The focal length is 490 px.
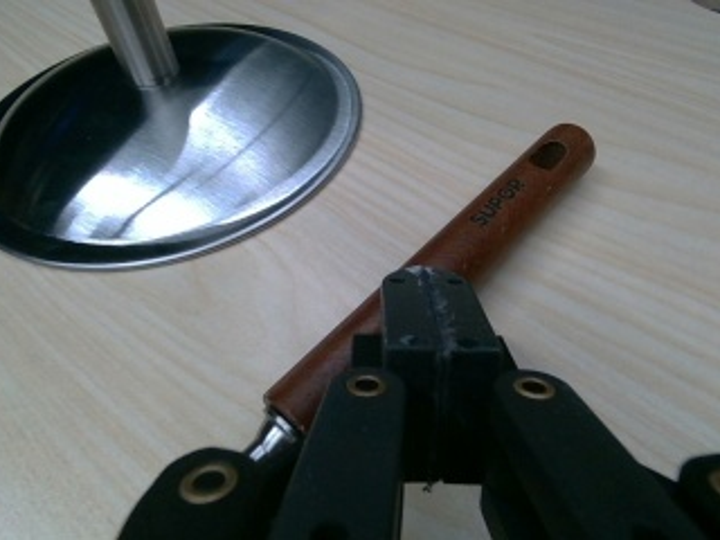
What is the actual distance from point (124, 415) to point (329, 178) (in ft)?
0.308

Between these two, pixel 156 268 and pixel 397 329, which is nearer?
pixel 397 329

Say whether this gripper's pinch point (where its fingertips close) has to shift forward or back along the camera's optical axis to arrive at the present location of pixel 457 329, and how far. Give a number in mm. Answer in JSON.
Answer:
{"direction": "back", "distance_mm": 37}

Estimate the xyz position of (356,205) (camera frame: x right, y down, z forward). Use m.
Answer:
(-0.001, -0.021, 0.159)

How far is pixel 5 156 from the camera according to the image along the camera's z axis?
6.94 inches

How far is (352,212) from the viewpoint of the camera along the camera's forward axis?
158mm

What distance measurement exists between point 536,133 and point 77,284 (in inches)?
6.32

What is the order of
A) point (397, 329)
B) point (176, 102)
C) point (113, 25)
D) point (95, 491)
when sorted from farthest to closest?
1. point (176, 102)
2. point (113, 25)
3. point (95, 491)
4. point (397, 329)

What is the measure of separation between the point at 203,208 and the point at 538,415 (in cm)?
12.6

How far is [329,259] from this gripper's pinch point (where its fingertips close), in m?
0.041

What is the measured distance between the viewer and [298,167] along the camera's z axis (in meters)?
0.166

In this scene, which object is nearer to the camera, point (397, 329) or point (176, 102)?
point (397, 329)

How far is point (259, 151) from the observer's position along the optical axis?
0.170 meters

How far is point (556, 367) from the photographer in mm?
121

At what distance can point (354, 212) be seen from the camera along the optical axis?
0.517ft

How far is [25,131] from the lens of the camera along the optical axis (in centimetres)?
18.3

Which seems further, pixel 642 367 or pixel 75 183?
pixel 75 183

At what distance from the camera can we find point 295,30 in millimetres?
233

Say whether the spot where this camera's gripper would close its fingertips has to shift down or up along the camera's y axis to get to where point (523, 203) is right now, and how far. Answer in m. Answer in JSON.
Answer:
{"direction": "up", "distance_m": 0.026}

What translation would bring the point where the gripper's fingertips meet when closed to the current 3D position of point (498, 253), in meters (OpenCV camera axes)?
(0.026, -0.011, 0.021)

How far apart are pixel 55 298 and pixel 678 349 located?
0.171 meters

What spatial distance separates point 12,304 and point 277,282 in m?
0.076

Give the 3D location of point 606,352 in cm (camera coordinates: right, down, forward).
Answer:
(6.3, 2.1, 12.3)

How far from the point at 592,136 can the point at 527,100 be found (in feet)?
0.100

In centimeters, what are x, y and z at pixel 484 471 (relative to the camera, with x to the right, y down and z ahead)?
(1.9, 3.1, 7.4)

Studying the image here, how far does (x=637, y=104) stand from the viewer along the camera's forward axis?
186mm

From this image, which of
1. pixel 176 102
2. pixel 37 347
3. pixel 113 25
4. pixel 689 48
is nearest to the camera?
pixel 37 347
